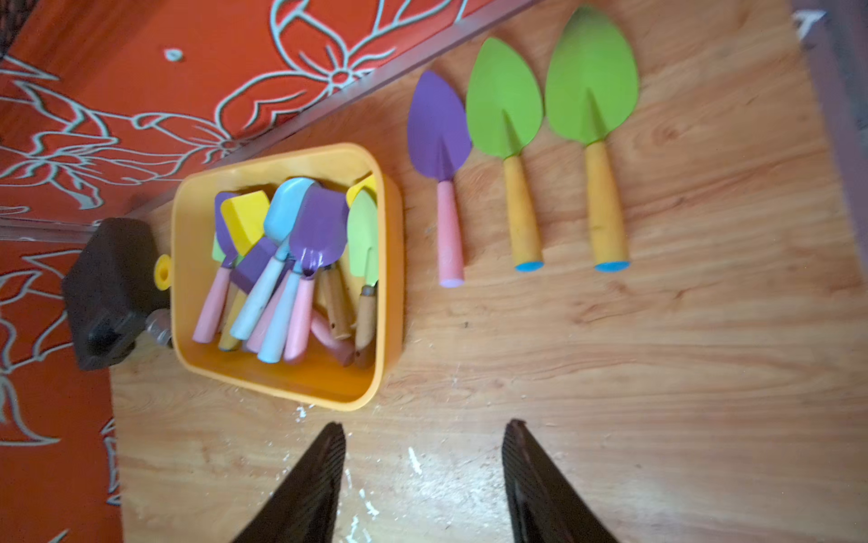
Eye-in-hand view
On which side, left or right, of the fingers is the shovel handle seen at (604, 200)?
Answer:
Right.
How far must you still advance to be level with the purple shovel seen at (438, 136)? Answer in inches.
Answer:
11.5 inches.
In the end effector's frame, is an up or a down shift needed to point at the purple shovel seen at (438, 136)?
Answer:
Up.
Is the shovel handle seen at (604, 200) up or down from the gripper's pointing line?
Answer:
Up.
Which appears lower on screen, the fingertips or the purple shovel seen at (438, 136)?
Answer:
The fingertips.
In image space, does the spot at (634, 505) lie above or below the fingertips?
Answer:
Below.
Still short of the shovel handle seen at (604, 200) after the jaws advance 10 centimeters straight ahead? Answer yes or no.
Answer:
Yes.
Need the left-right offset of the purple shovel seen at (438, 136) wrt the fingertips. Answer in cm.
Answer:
Right by 1.2 centimeters.
